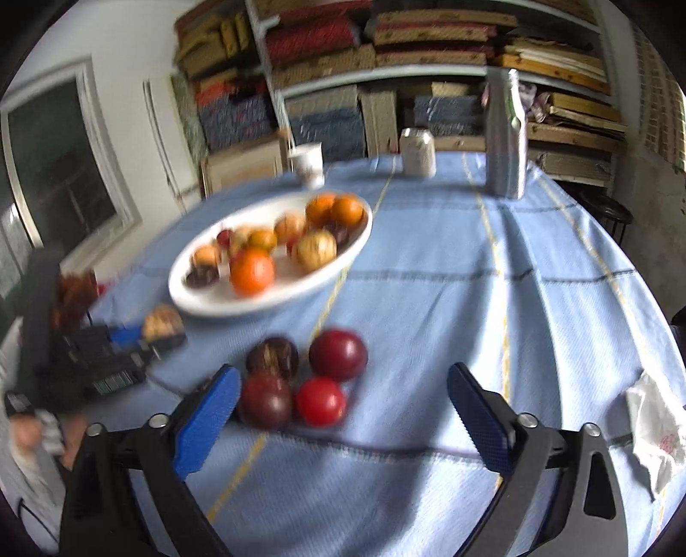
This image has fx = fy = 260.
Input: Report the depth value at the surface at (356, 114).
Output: 1118 mm
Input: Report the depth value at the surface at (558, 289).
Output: 188 mm
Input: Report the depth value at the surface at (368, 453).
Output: 132 mm
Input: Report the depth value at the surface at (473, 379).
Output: 89 mm
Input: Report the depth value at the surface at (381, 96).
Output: 1033 mm
